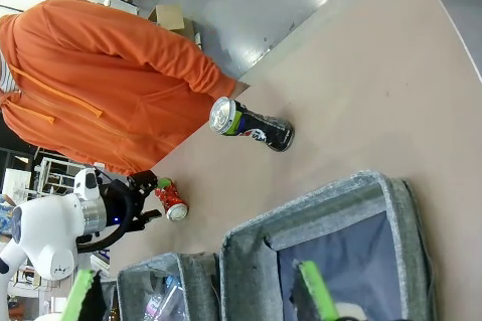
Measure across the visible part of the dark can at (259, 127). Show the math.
True size ≈ 13.9 cm
Edges: (210, 111), (292, 138)
Size in pixels = sqrt((292 - 210)^2 + (138 - 111)^2) = 86 px
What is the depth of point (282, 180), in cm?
57.6
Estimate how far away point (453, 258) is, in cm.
30.7
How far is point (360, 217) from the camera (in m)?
0.42
